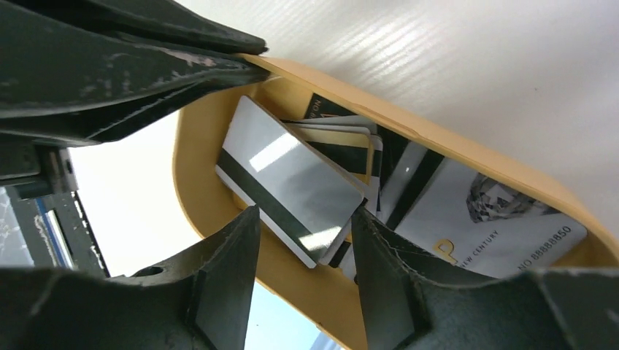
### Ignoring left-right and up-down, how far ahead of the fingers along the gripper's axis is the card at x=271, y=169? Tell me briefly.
About 2.1cm along the axis.

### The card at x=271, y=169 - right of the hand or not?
No

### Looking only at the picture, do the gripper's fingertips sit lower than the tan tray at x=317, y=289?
No.

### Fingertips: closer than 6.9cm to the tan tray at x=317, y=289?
Yes

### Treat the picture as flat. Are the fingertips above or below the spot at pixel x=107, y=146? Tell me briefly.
In the picture, the fingertips are below the spot at pixel x=107, y=146.

